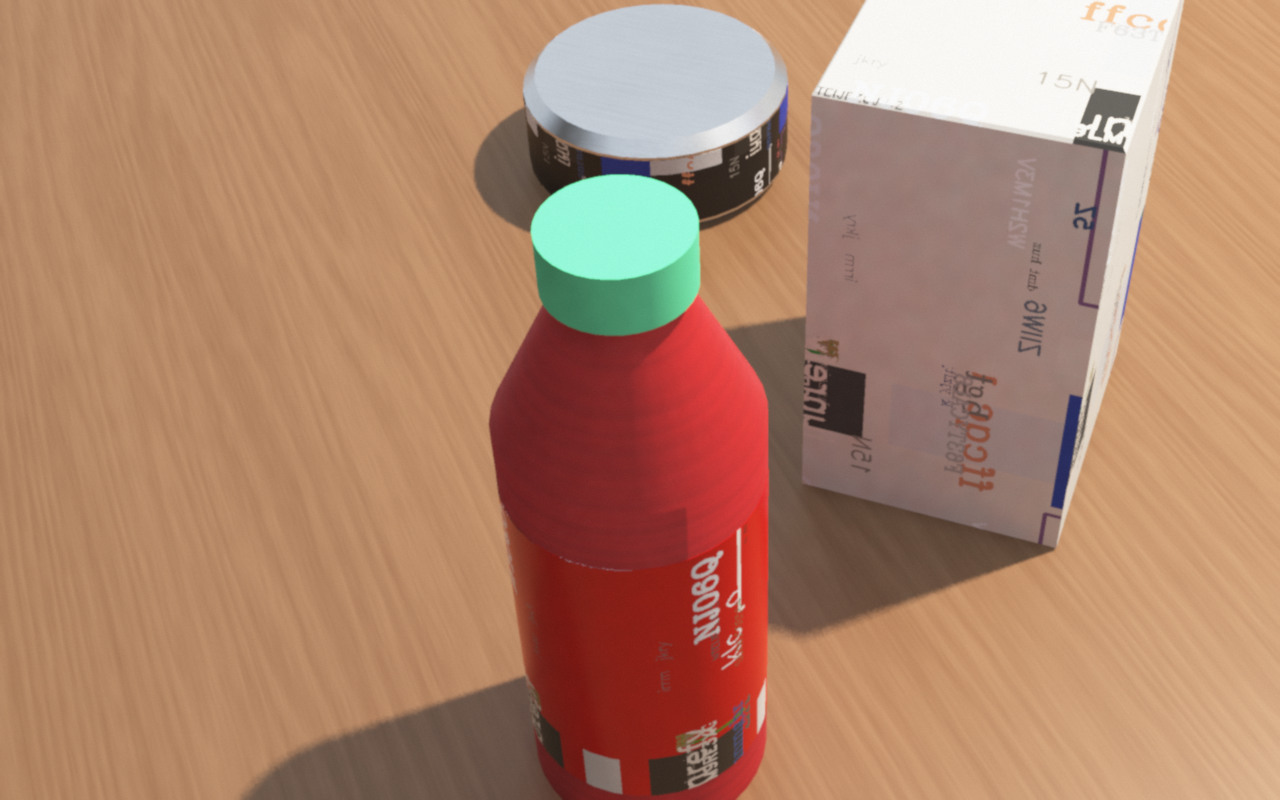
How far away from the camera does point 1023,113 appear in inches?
14.98

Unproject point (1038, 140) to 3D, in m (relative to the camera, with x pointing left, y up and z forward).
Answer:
(-0.085, 0.055, 0.376)

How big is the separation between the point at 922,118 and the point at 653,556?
118 millimetres

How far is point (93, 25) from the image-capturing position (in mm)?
665

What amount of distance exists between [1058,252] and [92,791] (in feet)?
0.843

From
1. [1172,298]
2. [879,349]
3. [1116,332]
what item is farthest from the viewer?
[1172,298]

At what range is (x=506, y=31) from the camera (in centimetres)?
64.8

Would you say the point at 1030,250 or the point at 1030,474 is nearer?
the point at 1030,250

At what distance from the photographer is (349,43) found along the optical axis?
647mm

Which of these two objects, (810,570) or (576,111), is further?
(576,111)

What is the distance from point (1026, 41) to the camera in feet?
1.314

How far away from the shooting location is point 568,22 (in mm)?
651

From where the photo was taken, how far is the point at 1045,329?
41.0 centimetres

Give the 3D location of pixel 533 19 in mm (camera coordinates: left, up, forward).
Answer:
(39, 141, 653)

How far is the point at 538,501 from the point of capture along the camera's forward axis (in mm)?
334

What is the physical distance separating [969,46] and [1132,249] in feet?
0.312

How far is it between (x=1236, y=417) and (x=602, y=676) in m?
0.220
